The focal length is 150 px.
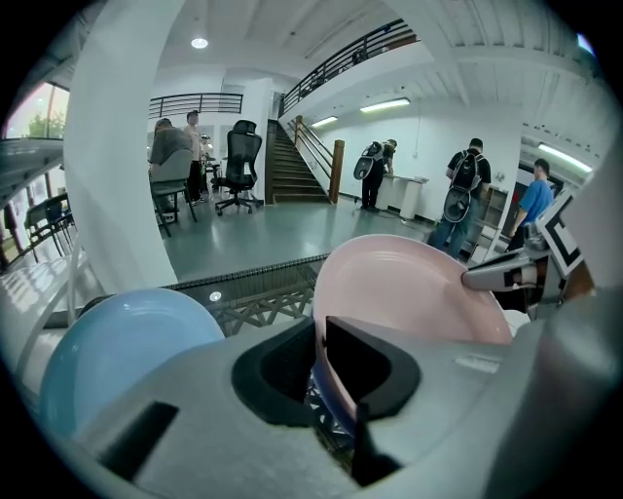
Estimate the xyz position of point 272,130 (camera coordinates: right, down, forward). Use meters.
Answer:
(-0.671, -1.738, 1.804)

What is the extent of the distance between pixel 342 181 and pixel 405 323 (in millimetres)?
4706

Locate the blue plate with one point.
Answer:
(117, 352)

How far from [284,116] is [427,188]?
508.9cm

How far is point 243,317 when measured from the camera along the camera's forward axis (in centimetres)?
16.5

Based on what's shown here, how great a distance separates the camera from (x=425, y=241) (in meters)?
1.823

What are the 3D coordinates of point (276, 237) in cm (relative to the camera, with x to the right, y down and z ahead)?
(-36.0, -7.9, 128.8)

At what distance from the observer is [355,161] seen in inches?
144.19

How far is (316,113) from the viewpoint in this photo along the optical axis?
3408mm

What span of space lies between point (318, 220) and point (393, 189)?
2225mm

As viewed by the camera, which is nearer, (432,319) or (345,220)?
(432,319)

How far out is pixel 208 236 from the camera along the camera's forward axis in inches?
45.06

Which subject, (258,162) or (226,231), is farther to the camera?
(258,162)

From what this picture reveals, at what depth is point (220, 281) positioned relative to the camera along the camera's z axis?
20.2cm

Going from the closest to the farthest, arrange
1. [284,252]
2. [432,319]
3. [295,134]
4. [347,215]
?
[432,319] → [284,252] → [347,215] → [295,134]

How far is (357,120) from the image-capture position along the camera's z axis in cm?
320.7

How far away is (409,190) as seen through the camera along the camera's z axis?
7.509ft

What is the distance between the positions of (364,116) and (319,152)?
176.7cm
